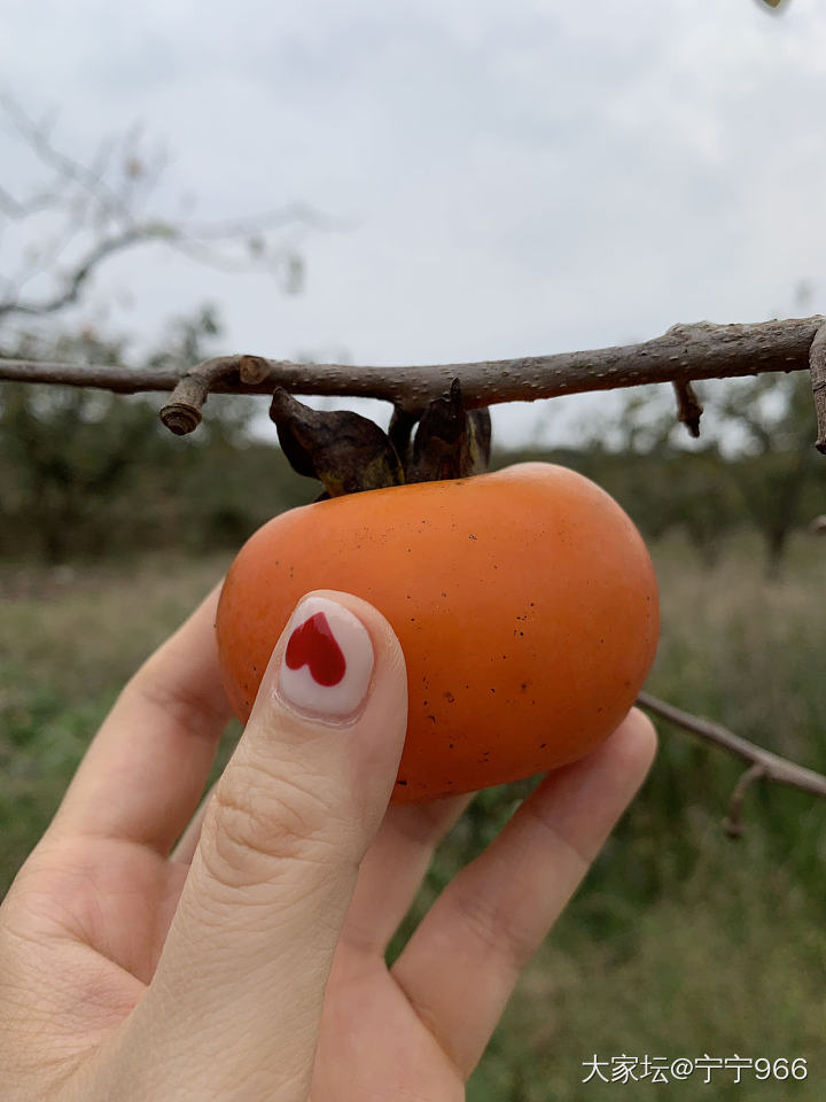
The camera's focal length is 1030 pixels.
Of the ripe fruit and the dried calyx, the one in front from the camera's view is the ripe fruit.
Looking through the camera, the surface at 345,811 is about 0.13m away.
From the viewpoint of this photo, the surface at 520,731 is 0.13m away.
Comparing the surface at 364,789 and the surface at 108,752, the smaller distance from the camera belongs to the surface at 364,789.
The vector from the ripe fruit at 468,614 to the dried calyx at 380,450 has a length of 0.03m.
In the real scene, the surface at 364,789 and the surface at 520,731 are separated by 0.02m, point to point.
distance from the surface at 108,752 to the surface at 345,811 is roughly 0.10m
